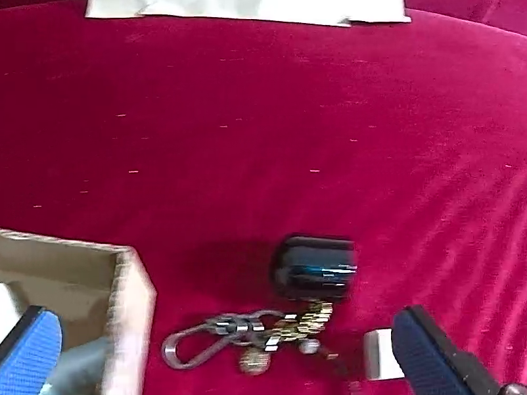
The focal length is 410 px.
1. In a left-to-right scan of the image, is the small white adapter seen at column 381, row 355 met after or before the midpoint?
after
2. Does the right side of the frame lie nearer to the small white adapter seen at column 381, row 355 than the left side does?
yes
